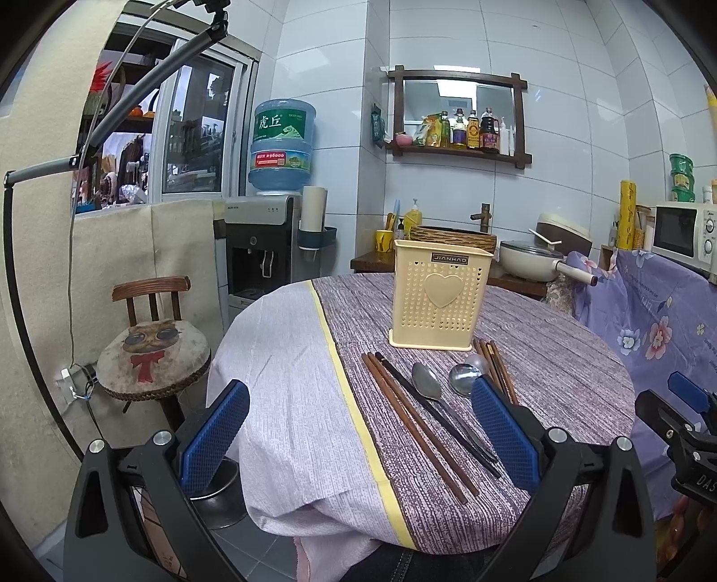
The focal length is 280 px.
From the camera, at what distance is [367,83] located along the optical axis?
0.955 metres

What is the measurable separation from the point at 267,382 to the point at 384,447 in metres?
0.160

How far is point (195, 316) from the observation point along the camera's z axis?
0.950 meters

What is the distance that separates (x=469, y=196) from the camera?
127.3cm

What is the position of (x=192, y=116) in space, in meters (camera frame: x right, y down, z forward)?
(-0.681, -0.750, 0.773)

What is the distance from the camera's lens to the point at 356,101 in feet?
3.110

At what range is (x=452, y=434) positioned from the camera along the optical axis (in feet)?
0.779

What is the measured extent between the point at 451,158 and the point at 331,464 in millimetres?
1457

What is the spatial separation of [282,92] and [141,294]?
3.670ft

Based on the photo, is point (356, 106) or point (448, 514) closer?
point (448, 514)

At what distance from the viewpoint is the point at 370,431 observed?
24.3cm

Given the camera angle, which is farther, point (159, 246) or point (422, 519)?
point (159, 246)

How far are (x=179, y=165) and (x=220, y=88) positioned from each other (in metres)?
0.431

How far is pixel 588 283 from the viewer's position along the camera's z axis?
67.6 cm

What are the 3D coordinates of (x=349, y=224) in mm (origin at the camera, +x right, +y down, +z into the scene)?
(-41, -321, 1131)

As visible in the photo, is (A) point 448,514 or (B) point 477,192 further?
(B) point 477,192

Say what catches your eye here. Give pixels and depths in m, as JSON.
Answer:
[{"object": "black chopstick", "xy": [439, 421], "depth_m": 0.256}, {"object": "pale cloth", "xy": [287, 381], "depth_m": 0.313}, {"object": "metal spoon", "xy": [426, 386], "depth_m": 0.298}, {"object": "cushioned chair", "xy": [153, 349], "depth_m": 0.511}, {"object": "cream perforated utensil holder", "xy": [442, 298], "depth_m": 0.380}]

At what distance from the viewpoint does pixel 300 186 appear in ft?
3.406
